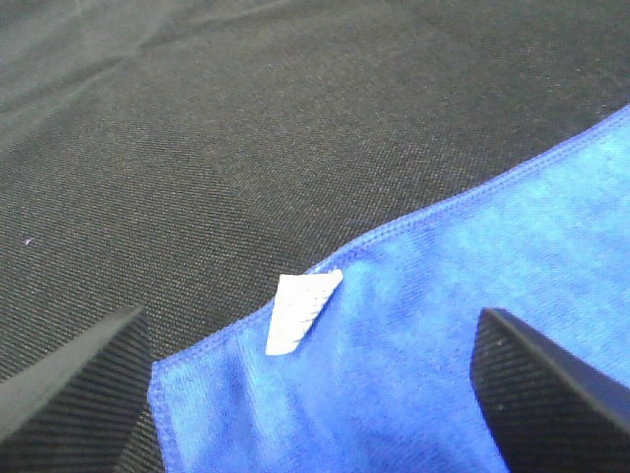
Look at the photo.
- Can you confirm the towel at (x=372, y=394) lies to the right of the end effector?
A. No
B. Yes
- B.
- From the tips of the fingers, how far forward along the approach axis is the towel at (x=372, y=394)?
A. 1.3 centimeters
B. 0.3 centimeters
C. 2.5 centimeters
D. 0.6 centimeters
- C.
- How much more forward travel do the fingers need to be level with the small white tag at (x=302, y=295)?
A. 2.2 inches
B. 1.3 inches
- A.
